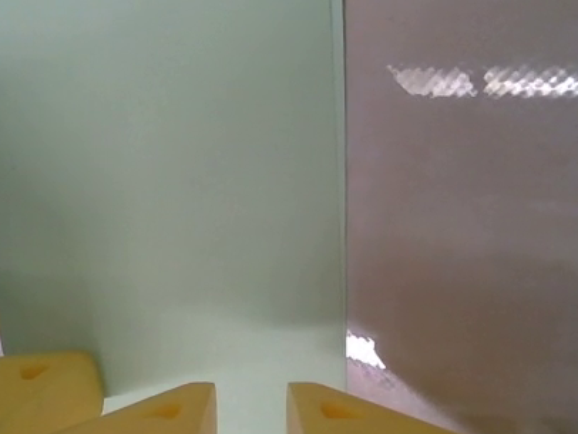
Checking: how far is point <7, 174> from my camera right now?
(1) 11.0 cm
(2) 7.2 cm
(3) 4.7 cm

1

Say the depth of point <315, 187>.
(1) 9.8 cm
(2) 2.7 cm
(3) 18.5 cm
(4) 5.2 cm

1

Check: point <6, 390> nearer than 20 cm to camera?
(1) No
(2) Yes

2

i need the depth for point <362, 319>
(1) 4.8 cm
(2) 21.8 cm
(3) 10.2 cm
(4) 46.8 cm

3

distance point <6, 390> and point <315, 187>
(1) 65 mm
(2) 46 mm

1

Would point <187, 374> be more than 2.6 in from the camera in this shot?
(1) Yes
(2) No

1

